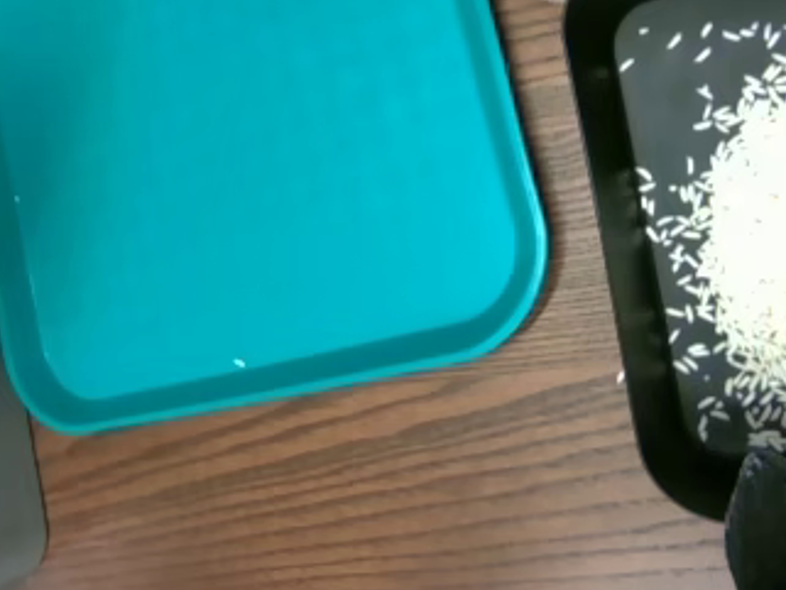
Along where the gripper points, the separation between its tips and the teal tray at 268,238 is 25.8 centimetres.
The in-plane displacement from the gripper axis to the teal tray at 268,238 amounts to 3.8 centimetres left and 9.8 centimetres down.
